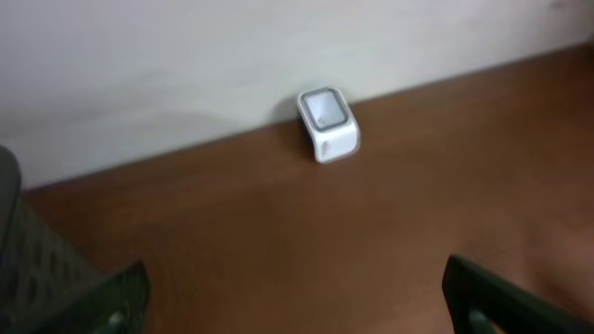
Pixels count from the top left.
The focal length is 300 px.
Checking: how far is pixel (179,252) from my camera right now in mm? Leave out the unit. 487
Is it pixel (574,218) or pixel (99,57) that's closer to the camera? pixel (99,57)
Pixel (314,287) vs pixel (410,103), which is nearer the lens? pixel (314,287)
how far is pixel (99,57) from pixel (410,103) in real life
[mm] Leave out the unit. 614
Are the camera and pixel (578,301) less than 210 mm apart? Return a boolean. False
